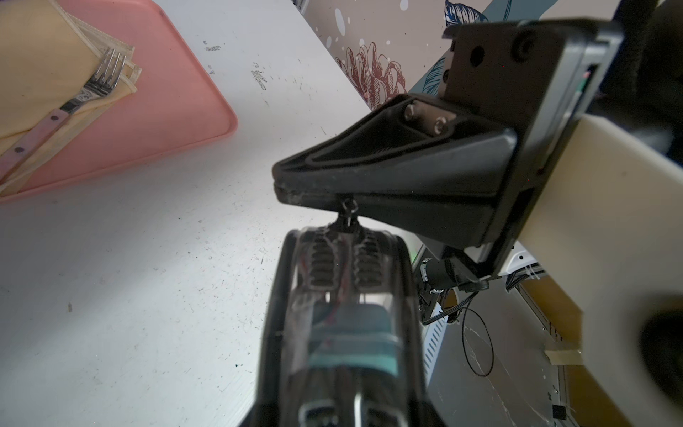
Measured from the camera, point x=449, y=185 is 8.3cm away.
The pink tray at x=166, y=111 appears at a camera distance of 35.3cm.
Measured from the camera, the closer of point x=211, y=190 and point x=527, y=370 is point x=211, y=190.
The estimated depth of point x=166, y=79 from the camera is 37.1cm.
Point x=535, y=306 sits 75.7cm from the camera.
